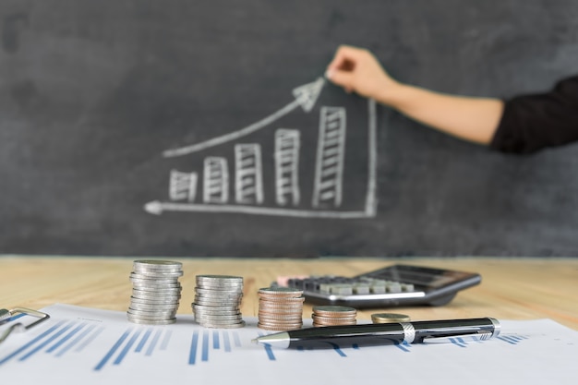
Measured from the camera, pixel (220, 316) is 53 centimetres away.
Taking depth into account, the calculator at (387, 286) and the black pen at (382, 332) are 13 centimetres apart.
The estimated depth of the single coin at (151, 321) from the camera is 53 centimetres.
